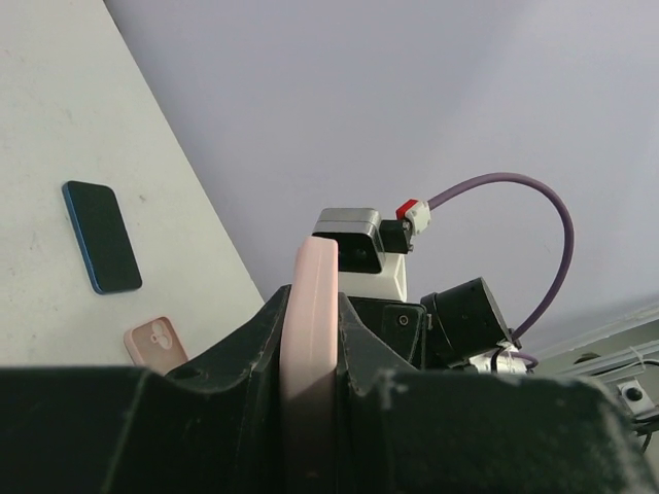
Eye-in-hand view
The camera sees the surface at <209, 61> at a depth of 76 cm.
The vector from the surface at <546, 289> to the surface at <271, 98> has a length of 66 cm.
The surface at <620, 329> and the surface at <264, 146> sit about 80 cm from each other.
Checking the surface at <271, 98> against the surface at <114, 250>, the farther from the camera turns out to be the surface at <271, 98>.
From the look of it, the surface at <620, 329> is 80 cm from the camera.
The camera depth at the surface at <315, 354> is 9 cm.
The camera is separated from the surface at <264, 146> by 79 cm.
distance from the surface at <209, 61> to the surface at <315, 354> is roughly 80 cm
